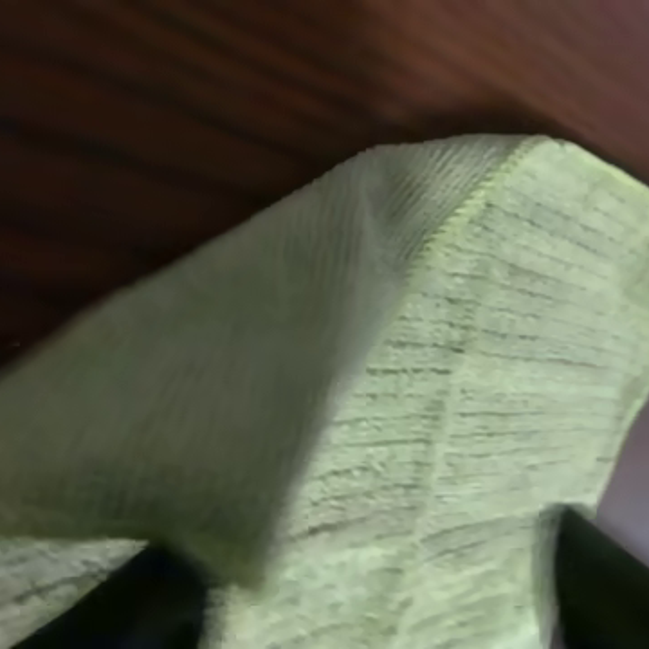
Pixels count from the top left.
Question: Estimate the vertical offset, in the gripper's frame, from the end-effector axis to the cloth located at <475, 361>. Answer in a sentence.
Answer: The up/down move of the end effector in its own frame that lines it up with the cloth located at <475, 361> is 23 millimeters down.

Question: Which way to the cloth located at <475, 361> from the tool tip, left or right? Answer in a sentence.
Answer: Relative to the end effector, the cloth located at <475, 361> falls on the right.

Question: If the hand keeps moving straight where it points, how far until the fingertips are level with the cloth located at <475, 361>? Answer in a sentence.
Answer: The axial distance from the jaws to the cloth located at <475, 361> is 97 millimeters.

